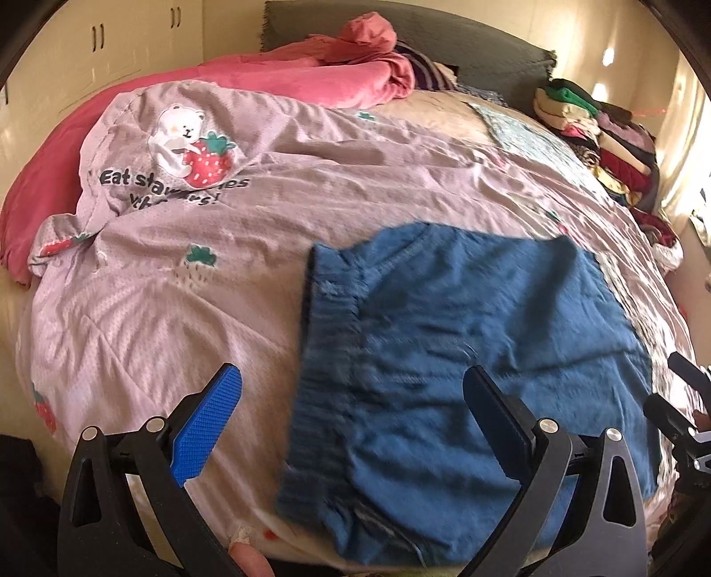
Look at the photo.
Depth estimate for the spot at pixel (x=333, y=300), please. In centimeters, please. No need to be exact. 20 centimeters
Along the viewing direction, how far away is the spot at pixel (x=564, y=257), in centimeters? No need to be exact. 27 centimeters
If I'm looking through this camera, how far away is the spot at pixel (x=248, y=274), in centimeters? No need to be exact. 24 centimeters
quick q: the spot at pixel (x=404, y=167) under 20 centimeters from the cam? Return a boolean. false
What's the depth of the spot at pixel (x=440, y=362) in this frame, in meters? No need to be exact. 0.18 meters
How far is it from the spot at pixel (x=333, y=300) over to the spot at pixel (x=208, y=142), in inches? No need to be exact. 13 inches
